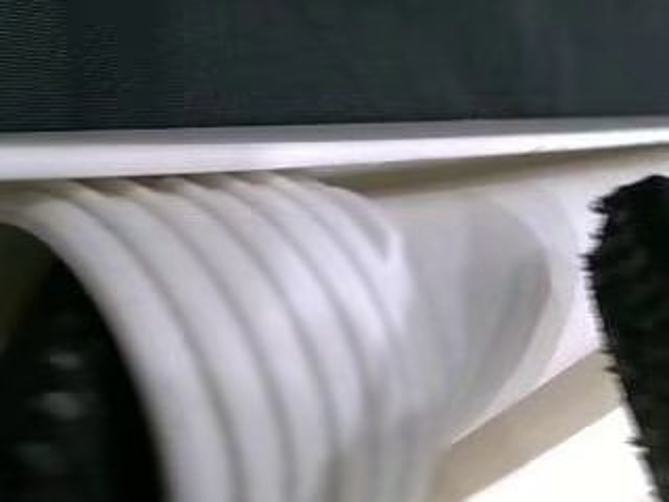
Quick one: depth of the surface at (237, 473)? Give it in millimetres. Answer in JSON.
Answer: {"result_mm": 65}
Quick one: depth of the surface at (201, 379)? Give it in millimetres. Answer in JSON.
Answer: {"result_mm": 63}
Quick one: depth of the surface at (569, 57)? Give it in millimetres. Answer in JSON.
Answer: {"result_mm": 177}
